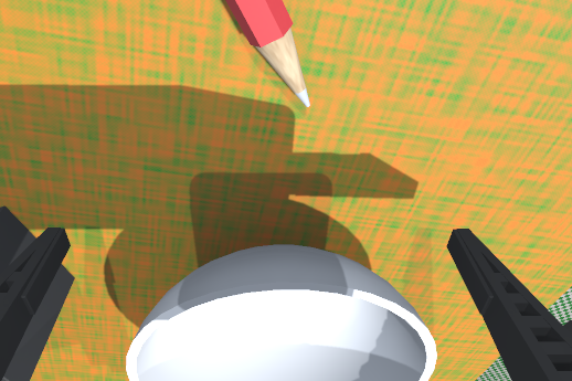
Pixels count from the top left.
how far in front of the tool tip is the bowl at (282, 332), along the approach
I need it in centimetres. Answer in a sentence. Measured along the approach axis, the fingertips are short of the bowl at (282, 332) by 1.5 cm.
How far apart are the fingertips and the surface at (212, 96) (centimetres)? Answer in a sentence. The surface at (212, 96) sits 4.0 cm from the gripper's fingertips.
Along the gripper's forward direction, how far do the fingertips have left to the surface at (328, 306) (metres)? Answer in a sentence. The remaining forward travel before the fingers are even with the surface at (328, 306) is 0.015 m.
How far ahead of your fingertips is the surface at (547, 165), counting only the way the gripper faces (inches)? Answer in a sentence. Projected onto the approach axis, the distance from the fingertips to the surface at (547, 165) comes to 0.7 in.
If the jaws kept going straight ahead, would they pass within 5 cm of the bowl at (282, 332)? Nope
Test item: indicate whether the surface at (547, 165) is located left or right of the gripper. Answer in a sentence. Measured against the claw, the surface at (547, 165) lies right.
